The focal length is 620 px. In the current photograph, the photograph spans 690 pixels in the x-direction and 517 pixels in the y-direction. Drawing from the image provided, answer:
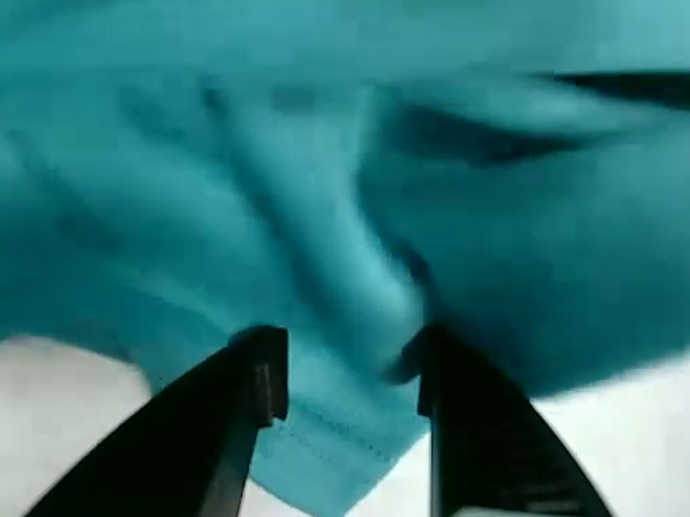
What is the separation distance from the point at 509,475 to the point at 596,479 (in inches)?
4.11

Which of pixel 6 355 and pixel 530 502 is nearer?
pixel 530 502

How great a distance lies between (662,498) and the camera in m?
0.189

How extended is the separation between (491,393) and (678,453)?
94mm

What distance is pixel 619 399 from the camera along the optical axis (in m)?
0.154

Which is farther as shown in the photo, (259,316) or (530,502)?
(259,316)

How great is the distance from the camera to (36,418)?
0.420 feet

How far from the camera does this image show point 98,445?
91mm

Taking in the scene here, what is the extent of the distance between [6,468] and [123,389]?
0.036 meters

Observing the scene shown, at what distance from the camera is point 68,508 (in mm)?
79

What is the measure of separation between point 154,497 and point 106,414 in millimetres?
56

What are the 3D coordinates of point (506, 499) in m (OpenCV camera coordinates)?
(0.021, 0.032, 0.084)

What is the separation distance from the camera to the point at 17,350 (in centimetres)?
11.8

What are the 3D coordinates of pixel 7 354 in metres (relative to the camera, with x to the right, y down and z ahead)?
(-0.066, 0.019, 0.118)

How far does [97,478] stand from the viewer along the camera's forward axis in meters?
0.085

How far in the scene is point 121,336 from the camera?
4.87 inches

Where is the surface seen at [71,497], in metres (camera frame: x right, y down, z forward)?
(-0.036, 0.032, 0.081)

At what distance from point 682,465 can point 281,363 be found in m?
0.123

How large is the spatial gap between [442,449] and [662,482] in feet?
0.399

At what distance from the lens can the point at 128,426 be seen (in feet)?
0.316
